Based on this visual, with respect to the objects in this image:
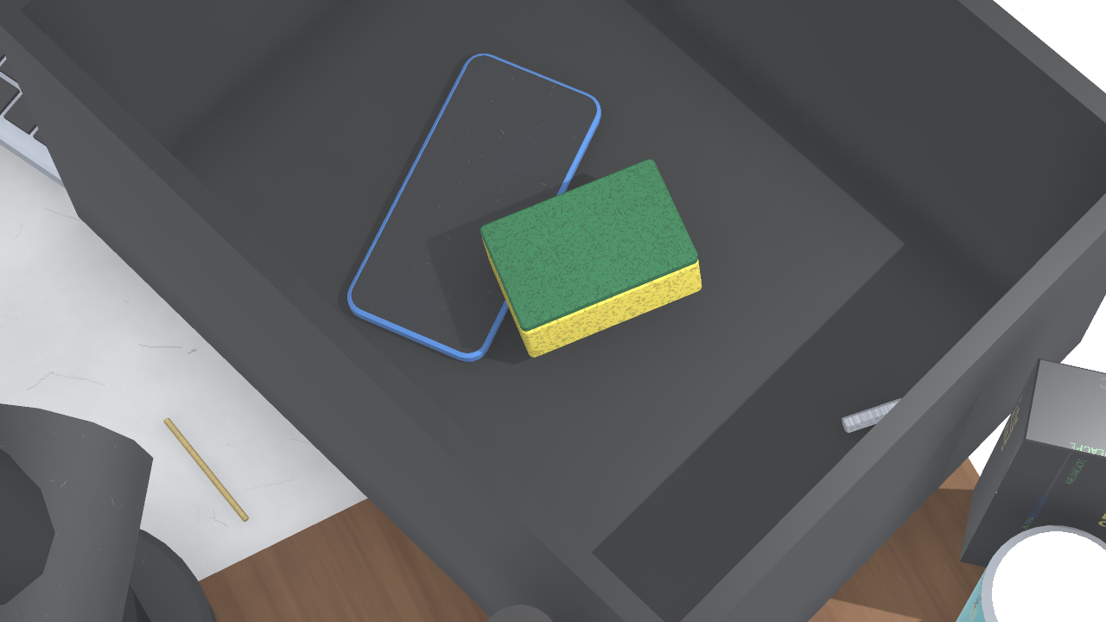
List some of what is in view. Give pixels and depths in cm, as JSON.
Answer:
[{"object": "sponge", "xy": [592, 257], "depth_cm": 121.6}, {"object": "phone", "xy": [465, 187], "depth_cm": 127.8}]

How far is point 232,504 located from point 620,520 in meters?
0.186

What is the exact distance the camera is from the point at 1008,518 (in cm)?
114.2

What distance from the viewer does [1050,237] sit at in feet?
3.852

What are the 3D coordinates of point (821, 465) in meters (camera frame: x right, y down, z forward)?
(0.129, 0.074, 1.233)

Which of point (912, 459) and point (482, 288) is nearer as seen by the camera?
point (912, 459)

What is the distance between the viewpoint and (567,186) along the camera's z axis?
128.2 centimetres

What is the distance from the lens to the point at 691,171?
1289 mm

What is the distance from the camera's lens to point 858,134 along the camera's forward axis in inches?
49.37

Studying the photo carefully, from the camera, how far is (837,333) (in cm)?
125.7

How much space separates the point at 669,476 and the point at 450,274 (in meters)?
0.147

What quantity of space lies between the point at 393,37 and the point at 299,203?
0.103 m

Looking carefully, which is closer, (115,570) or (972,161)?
(115,570)

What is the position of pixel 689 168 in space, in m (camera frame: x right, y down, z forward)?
(0.069, -0.072, 1.290)

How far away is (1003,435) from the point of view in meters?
1.138

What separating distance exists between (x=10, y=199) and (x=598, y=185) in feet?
0.985

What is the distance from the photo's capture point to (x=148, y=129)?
1.251 metres

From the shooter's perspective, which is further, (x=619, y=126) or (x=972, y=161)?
(x=619, y=126)
